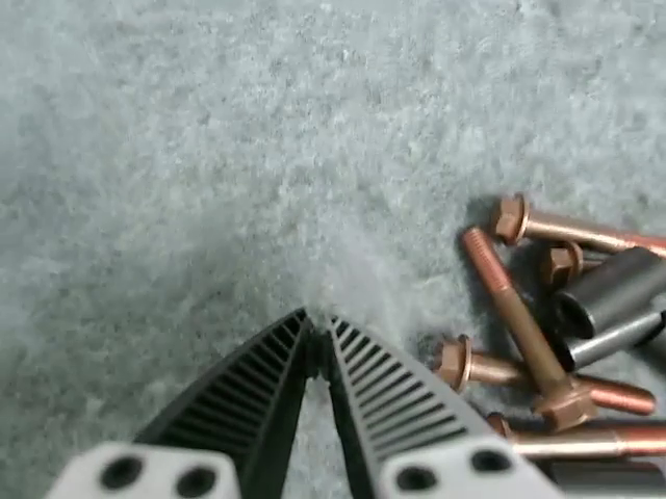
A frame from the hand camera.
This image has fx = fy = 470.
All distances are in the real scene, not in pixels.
Please give distance of the point at column 185, row 339 from the point at column 337, row 338.
81 mm
How much distance separates the camera from the point at column 337, row 338?
118 mm
Let me check the distance from the point at column 222, row 208 to the point at column 301, row 101.
60 mm
In this picture, how far from the camera is the point at column 185, row 339?
176 mm
How far into the scene is the point at column 370, row 227, counting from the camera?
188 mm
